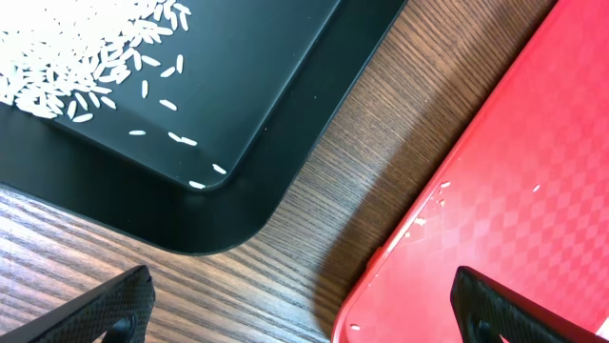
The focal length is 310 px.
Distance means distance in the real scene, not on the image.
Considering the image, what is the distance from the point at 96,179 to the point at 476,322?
129 mm

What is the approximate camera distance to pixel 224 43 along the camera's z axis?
0.13m

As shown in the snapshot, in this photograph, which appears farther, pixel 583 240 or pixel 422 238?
pixel 583 240

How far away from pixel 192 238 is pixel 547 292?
27.8 cm

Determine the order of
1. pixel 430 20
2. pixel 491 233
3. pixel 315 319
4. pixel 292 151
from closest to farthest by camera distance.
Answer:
pixel 292 151, pixel 430 20, pixel 315 319, pixel 491 233

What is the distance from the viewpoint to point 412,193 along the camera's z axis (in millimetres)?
178

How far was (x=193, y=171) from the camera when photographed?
0.14m

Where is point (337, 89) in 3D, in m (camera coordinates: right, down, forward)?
(0.011, -0.029, 0.107)

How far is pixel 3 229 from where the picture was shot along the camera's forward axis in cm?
12.2

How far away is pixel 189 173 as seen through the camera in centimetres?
13.7

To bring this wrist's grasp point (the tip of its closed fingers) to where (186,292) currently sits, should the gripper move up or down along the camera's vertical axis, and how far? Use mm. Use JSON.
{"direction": "down", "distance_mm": 26}

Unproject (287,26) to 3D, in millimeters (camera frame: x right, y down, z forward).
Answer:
(-8, -63, 134)

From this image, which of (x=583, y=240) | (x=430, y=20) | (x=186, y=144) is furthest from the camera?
(x=583, y=240)

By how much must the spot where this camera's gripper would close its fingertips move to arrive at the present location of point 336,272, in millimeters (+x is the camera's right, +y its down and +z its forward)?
(18, 24, 82)

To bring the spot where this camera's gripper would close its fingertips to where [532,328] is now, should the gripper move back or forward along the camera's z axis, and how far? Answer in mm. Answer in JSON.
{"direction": "back", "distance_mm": 32}

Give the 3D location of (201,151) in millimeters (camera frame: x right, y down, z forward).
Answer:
(-46, -9, 136)

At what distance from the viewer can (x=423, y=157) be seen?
17.4 cm

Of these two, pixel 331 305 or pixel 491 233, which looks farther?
pixel 491 233

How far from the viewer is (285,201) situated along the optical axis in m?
0.16

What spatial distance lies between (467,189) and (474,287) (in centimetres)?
11.9

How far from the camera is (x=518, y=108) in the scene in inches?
7.21

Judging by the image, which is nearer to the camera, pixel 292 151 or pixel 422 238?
pixel 292 151

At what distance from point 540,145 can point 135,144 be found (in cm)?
23.2

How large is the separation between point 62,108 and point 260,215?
8.7cm

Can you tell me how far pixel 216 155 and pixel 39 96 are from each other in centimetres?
6.7

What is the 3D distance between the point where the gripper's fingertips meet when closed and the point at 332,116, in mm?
54

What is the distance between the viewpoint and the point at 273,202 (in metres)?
0.11
